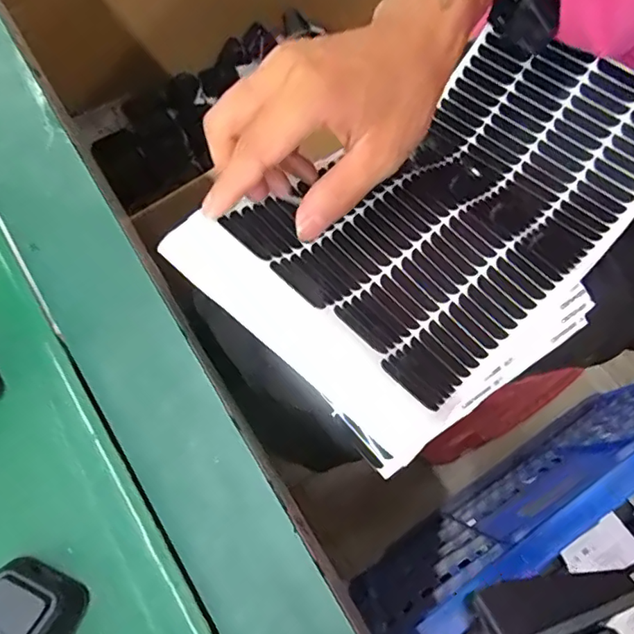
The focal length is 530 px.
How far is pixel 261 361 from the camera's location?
13.70 inches

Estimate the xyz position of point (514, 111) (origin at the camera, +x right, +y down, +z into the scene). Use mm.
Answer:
(142, -147, 379)

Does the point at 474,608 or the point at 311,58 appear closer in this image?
the point at 474,608

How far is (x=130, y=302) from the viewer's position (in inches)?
11.78

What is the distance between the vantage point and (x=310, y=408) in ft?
1.210

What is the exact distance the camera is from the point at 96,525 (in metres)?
0.258

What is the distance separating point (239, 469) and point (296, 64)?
0.193m

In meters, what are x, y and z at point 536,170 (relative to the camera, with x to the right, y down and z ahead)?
(0.155, -0.102, 0.369)

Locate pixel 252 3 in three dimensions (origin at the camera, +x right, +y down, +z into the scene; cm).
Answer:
(-10.4, -52.5, 93.8)

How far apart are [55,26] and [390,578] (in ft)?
2.701

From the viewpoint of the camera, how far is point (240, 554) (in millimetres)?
240

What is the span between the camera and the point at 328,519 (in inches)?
35.71

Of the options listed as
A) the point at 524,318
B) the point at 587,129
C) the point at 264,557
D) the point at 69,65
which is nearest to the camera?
the point at 264,557

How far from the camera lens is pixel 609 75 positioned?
352 millimetres

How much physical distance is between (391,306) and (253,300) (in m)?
0.078

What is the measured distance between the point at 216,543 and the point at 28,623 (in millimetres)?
80

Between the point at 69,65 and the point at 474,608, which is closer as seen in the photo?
the point at 474,608

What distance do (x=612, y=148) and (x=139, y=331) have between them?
0.320 meters

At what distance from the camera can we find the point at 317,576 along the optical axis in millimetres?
241

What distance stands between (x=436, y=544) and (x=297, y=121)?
18.25 inches

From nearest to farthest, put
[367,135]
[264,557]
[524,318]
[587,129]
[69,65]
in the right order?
[264,557] → [367,135] → [524,318] → [587,129] → [69,65]

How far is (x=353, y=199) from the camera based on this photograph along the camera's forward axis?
0.937 ft

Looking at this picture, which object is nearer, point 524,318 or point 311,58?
point 311,58
